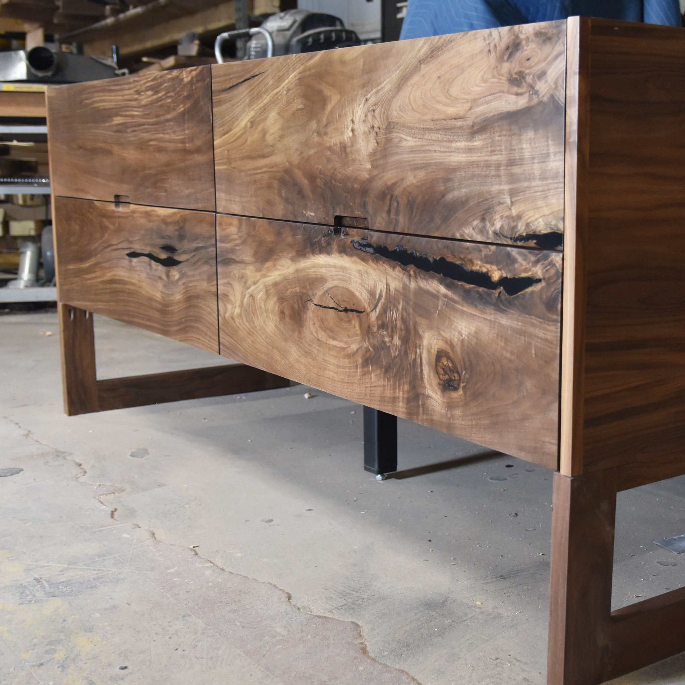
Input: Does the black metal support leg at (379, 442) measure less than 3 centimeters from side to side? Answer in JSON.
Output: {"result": false}
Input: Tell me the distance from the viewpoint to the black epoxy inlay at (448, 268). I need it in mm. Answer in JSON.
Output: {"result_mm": 1916}
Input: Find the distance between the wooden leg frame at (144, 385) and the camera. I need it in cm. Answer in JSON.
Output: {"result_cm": 321.8}
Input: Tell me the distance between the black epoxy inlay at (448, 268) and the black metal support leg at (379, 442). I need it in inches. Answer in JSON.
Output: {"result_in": 30.2}
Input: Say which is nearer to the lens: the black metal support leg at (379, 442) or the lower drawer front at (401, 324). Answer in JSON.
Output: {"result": "lower drawer front"}
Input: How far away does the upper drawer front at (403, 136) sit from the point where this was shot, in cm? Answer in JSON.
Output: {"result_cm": 195.6}
